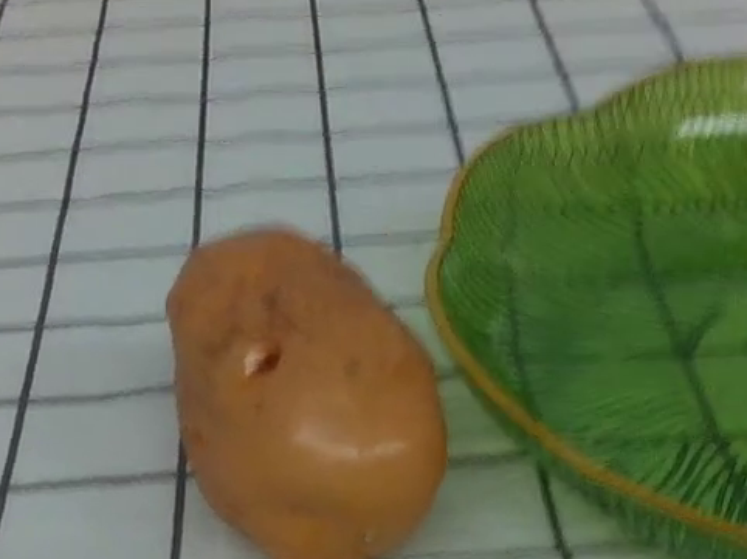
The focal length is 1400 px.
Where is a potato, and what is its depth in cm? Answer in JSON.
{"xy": [315, 432], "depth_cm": 30.5}
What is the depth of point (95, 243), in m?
0.476
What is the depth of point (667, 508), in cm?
29.8
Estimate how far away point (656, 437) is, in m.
0.376
